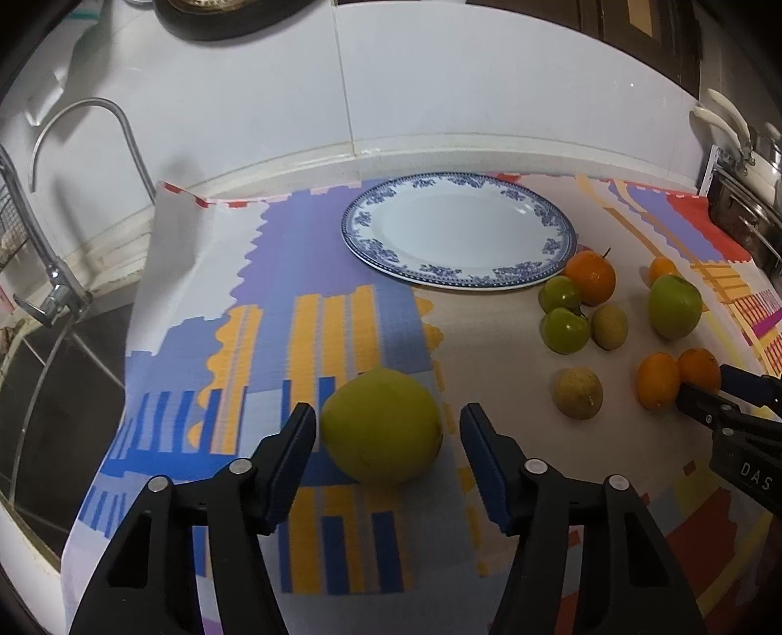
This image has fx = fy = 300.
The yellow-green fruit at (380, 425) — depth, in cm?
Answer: Around 10.1 cm.
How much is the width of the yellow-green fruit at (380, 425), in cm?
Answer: Around 4.7 cm.
